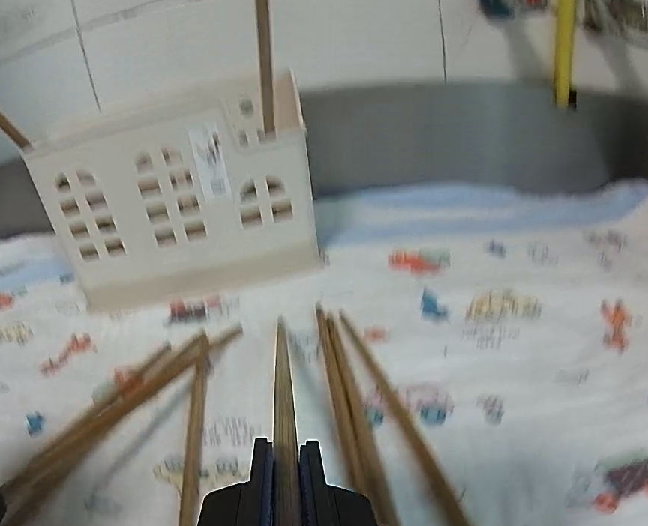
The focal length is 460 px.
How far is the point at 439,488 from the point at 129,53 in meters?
0.425

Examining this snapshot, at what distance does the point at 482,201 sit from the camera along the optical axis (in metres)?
0.426

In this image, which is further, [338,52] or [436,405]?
[338,52]

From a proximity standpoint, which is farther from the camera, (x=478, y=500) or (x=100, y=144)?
(x=100, y=144)

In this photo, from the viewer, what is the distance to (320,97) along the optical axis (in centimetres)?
39.3

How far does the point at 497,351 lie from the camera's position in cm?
25.7

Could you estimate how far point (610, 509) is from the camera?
0.160m

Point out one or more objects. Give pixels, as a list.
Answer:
- single chopstick (283, 384)

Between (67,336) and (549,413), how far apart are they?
0.331 metres

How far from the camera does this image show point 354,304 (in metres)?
0.309

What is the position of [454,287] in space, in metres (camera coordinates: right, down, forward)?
(0.092, 0.015, 0.315)

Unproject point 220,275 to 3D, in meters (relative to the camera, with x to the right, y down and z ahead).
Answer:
(-0.076, 0.008, 0.333)

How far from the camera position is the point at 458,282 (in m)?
0.318

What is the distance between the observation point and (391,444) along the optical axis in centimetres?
21.0

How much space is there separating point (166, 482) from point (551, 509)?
0.185 metres

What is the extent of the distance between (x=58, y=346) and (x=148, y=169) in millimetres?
149

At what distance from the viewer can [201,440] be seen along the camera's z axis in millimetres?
219

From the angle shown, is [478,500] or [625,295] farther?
[625,295]
